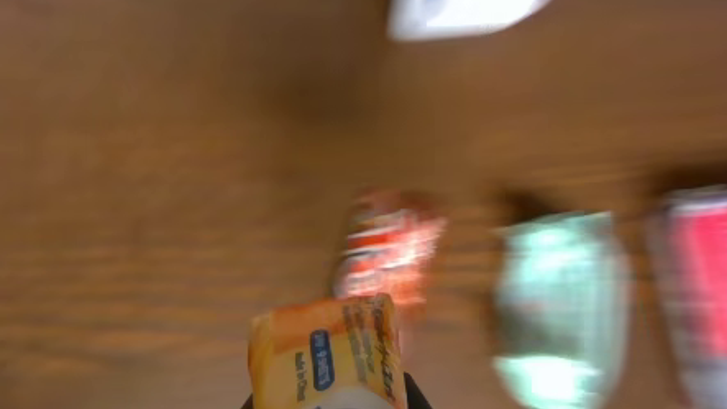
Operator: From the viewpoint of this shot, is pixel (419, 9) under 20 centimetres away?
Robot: no
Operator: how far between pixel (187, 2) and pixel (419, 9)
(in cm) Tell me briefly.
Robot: Going straight from pixel (187, 2) to pixel (419, 9) covers 14.7 centimetres.
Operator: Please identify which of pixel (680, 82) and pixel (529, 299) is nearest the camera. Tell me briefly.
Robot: Comparing pixel (680, 82) and pixel (529, 299), the smaller distance from the camera belongs to pixel (529, 299).
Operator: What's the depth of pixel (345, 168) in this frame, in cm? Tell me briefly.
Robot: The z-distance from the camera to pixel (345, 168) is 32.7 centimetres.
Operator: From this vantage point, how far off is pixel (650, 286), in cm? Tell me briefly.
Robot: The estimated depth of pixel (650, 286) from the camera is 33.4 centimetres.
